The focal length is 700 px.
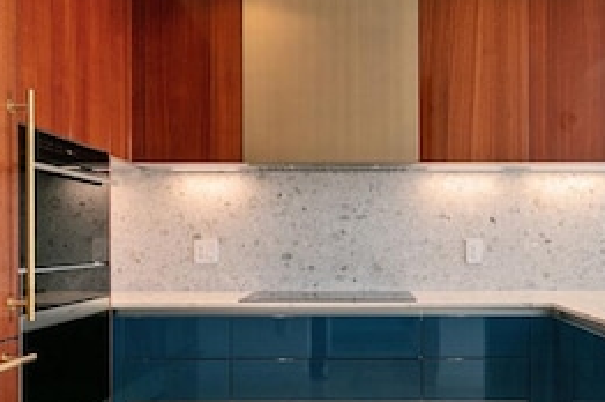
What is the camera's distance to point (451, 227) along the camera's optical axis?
3.31 metres

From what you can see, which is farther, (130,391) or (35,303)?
(130,391)

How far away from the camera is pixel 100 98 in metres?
2.82

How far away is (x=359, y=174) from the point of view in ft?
11.1

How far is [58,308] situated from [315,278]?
1.30m

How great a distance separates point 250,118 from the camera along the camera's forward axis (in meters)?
3.09

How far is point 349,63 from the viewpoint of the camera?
306 cm

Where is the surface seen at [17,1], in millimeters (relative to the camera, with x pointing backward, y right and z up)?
(-2184, -827, 581)

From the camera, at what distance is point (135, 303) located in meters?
2.90

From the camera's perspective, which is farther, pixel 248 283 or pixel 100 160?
pixel 248 283

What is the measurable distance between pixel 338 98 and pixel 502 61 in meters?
0.74

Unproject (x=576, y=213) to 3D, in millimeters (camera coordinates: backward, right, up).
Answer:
(-3269, 1337, -64)

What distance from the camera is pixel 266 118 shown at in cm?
308

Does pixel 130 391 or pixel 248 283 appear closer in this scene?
pixel 130 391

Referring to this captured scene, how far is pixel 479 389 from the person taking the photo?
273 cm

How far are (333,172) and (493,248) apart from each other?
0.86 meters

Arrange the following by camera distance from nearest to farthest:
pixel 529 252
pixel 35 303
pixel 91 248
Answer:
1. pixel 35 303
2. pixel 91 248
3. pixel 529 252

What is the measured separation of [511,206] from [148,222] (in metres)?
1.76

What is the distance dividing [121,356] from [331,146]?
48.5 inches

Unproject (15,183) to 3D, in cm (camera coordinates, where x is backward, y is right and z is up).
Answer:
(-211, -82, 4)

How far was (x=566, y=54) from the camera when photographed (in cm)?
299

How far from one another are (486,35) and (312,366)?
1602 millimetres

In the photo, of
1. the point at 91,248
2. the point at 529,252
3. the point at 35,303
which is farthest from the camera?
the point at 529,252
